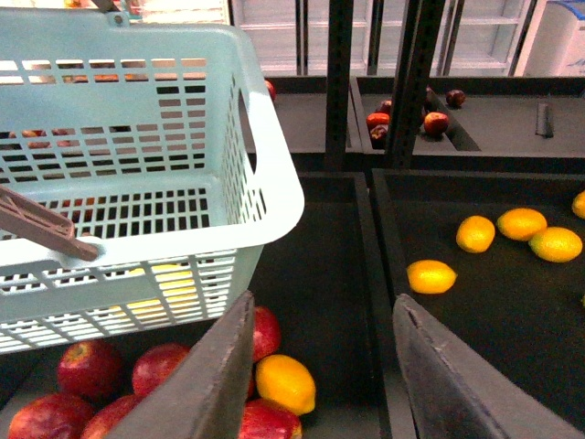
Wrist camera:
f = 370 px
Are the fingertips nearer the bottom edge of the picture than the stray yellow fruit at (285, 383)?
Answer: No
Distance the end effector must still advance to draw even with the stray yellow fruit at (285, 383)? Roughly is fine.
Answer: Approx. 8 inches
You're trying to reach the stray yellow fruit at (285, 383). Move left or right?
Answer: Left
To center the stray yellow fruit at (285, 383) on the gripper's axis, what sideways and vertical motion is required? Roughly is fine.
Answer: 1 inch to the left; 12 inches down
